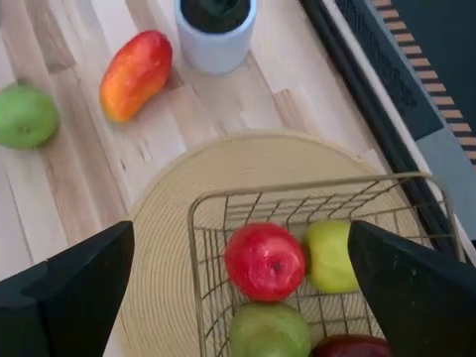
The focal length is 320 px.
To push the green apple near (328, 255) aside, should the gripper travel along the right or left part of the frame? Right.
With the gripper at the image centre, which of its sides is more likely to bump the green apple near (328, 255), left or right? Right.
